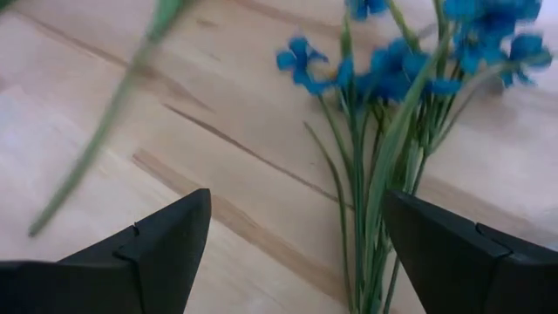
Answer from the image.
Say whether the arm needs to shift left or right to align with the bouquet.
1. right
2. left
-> 1
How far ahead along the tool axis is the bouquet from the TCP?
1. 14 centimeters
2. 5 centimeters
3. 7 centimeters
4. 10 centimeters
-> 2
